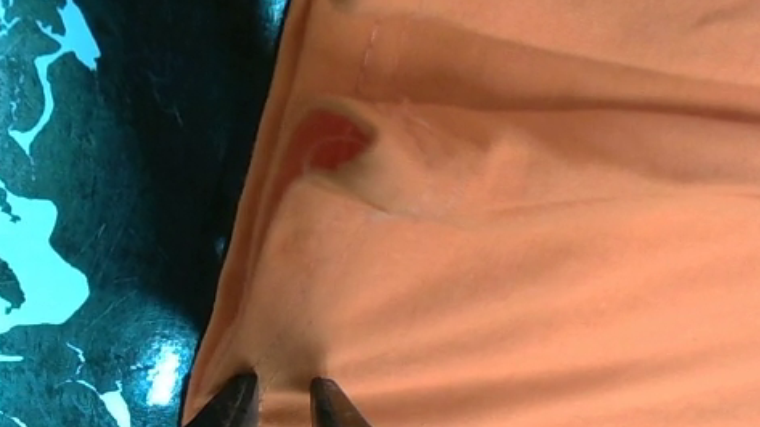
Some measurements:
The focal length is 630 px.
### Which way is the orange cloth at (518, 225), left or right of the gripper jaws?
It's right for the orange cloth at (518, 225).

